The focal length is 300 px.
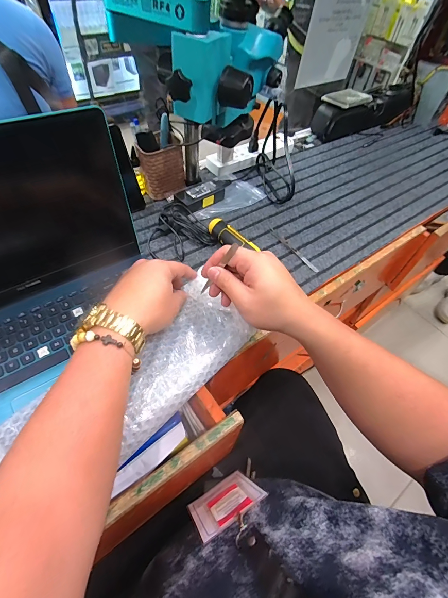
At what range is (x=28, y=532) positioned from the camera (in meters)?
0.199

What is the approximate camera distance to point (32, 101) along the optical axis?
0.737 metres

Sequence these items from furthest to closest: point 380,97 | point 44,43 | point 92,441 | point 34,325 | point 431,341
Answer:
1. point 431,341
2. point 380,97
3. point 44,43
4. point 34,325
5. point 92,441

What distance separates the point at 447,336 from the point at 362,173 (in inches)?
42.55

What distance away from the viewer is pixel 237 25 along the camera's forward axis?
1.575 feet

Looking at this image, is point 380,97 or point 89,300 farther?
point 380,97

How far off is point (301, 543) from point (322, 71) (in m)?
1.029

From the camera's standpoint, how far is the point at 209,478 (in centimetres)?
52.0

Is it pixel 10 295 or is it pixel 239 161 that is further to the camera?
pixel 239 161

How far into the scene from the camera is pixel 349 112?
0.862 m

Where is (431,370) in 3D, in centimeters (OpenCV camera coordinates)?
(103.2, 35.7, 149.0)

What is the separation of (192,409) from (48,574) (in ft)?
0.945

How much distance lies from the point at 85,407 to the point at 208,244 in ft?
1.284

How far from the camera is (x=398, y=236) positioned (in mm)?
665

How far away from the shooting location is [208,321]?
16.75 inches

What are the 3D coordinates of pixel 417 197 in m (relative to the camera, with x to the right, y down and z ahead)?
(0.489, -0.256, 0.759)

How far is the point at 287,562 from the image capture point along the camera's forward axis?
27.8cm

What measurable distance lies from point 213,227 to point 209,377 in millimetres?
301

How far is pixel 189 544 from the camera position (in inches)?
14.45

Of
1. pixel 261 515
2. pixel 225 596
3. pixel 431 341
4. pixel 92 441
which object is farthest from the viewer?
pixel 431 341

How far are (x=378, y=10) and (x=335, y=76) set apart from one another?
3.334ft

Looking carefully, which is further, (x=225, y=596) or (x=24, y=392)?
(x=24, y=392)

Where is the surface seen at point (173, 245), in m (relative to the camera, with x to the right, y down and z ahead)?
(-0.096, -0.102, 0.576)
